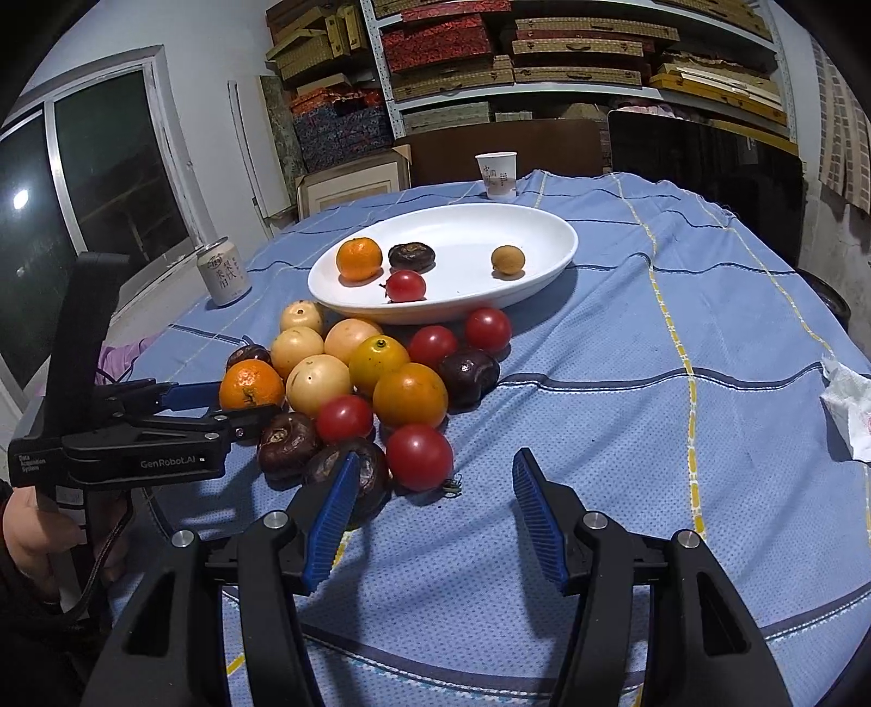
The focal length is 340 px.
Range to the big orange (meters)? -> 0.181
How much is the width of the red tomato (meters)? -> 0.028
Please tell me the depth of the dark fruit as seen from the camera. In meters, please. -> 0.137
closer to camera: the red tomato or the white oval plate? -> red tomato
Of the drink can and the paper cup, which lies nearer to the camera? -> drink can
